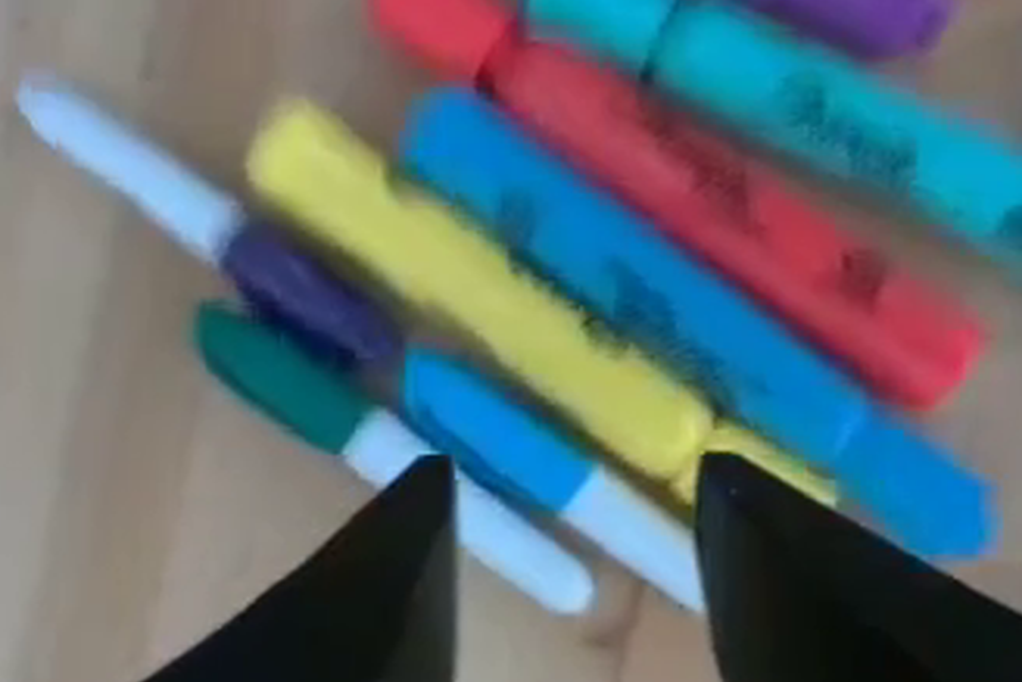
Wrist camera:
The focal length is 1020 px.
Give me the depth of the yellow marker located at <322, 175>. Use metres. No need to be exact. 0.18 metres
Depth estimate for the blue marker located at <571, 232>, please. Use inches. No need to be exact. 7 inches
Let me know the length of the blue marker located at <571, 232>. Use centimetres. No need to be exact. 12 centimetres
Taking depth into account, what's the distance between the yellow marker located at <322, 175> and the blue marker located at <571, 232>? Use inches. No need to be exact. 2 inches
